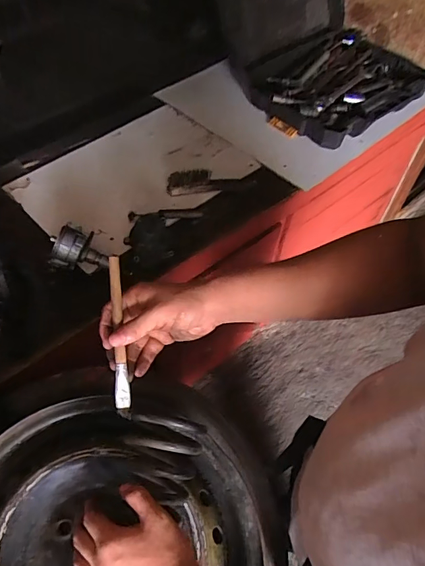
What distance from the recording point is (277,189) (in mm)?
1038

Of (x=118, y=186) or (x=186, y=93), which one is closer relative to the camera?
(x=118, y=186)

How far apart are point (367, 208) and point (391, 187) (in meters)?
0.124

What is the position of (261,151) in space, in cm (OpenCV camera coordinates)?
(12.0, -32.6, 111.1)

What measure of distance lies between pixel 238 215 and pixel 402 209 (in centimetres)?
112.6

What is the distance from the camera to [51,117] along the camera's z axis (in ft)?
3.509

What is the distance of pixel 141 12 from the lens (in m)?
1.038

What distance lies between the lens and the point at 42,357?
72.1 cm

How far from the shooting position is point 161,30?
3.677 feet

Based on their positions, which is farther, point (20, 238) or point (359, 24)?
point (359, 24)

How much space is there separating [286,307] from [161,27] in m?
0.963

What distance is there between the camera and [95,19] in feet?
3.307

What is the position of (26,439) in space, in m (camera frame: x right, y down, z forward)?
(-0.240, 0.203, 0.499)

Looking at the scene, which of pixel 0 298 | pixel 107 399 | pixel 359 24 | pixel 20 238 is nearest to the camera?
pixel 107 399

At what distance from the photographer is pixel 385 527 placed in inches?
10.27

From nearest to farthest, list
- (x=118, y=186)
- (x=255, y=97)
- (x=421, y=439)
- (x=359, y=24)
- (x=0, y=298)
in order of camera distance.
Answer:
(x=421, y=439) < (x=0, y=298) < (x=118, y=186) < (x=255, y=97) < (x=359, y=24)

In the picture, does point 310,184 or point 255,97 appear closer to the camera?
point 310,184

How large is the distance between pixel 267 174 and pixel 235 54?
38.5cm

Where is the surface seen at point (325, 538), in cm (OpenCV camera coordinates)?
(9.1, 20.8, 32.2)

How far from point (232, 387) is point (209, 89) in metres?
0.929

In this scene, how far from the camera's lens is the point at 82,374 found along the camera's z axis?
711 millimetres

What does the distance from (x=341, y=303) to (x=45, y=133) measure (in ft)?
3.096

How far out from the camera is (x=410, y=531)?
0.244m
